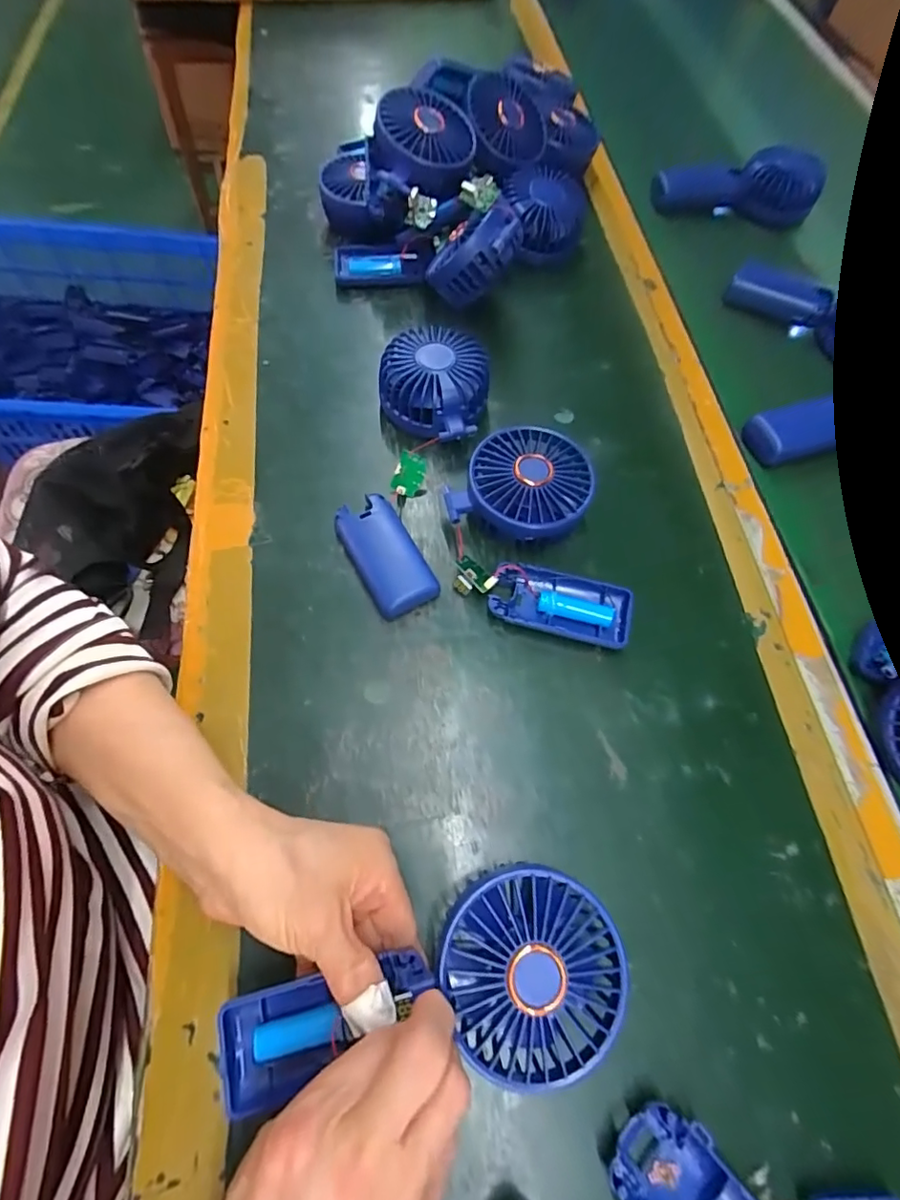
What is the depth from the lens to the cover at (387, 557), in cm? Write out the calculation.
Edges: (345, 507), (406, 615)
Actual size parallel to the image plane ≈ 8.7 cm
Apparent size = √((406 - 345)² + (615 - 507)²) = 124 px
Focal length ≈ 540 px
Depth = focal length × actual size / apparent size = 540 × 8.7 / 124 = 37.9 cm
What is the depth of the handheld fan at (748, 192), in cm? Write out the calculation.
Edges: (659, 171), (821, 193)
Actual size parallel to the image plane ≈ 18.3 cm
Apparent size = √((821 - 659)² + (193 - 171)²) = 163 px
Depth = focal length × actual size / apparent size = 540 × 18.3 / 163 = 60.6 cm
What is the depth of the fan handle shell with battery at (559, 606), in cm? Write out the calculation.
Edges: (490, 593), (630, 627)
Actual size parallel to the image plane ≈ 9.9 cm
Apparent size = √((630 - 490)² + (627 - 593)²) = 144 px
Depth = focal length × actual size / apparent size = 540 × 9.9 / 144 = 37.1 cm
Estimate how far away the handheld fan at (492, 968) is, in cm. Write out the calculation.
Edges: (218, 1012), (628, 973)
Actual size parallel to the image plane ≈ 19.0 cm
Apparent size = √((628 - 218)² + (1012 - 973)²) = 412 px
Depth = focal length × actual size / apparent size = 540 × 19.0 / 412 = 24.9 cm
